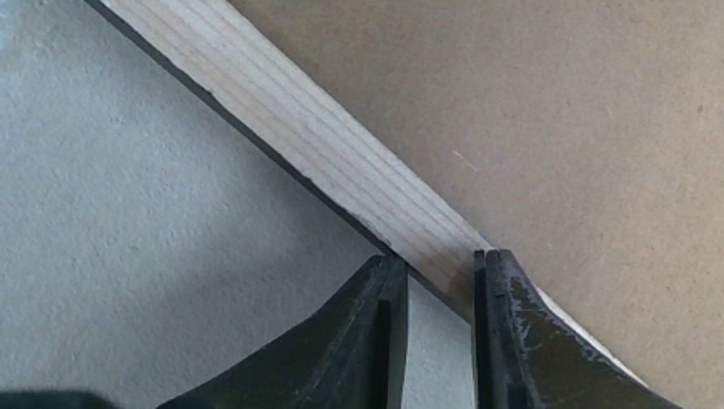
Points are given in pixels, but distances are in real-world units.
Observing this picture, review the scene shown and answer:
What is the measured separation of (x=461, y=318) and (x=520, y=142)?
42mm

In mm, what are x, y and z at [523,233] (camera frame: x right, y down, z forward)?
(38, 7, 163)

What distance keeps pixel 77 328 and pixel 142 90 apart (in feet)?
0.15

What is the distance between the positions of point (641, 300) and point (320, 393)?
4.84 inches

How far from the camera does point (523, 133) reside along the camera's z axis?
160 millimetres

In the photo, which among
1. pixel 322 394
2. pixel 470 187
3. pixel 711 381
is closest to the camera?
pixel 322 394

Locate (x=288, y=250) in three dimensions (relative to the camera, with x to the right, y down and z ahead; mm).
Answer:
(-15, 9, 156)

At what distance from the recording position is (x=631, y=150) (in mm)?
170

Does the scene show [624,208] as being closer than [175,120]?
No

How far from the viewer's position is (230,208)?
151 mm

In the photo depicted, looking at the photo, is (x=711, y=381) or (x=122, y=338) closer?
(x=122, y=338)

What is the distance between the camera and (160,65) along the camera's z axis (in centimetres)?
14.2

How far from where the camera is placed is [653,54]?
0.17 metres

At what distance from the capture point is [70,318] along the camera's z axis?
0.14 meters

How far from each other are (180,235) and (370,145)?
4.1cm

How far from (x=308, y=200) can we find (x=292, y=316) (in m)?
0.03

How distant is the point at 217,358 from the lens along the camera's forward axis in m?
0.15

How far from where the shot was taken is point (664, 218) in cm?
17.5

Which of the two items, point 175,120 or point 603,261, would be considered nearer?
point 175,120

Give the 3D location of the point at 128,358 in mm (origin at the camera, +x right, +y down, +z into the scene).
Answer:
(-44, 29, 150)

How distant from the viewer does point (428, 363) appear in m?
0.17

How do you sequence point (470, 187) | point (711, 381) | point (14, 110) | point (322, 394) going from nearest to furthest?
point (322, 394) → point (14, 110) → point (470, 187) → point (711, 381)

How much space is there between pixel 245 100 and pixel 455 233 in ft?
0.17
